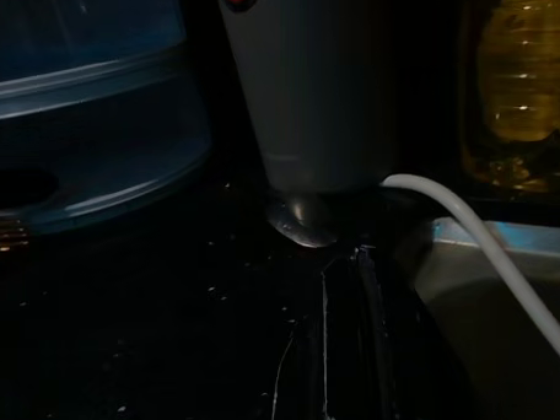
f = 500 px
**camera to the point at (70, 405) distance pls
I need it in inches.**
8.6 inches

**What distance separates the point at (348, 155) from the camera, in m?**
0.340 meters

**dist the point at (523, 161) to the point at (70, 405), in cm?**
29.2 centimeters

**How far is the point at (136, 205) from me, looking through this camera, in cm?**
40.2 centimeters

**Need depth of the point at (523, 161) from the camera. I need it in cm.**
31.8 centimeters

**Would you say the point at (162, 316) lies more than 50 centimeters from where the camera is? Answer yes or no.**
no

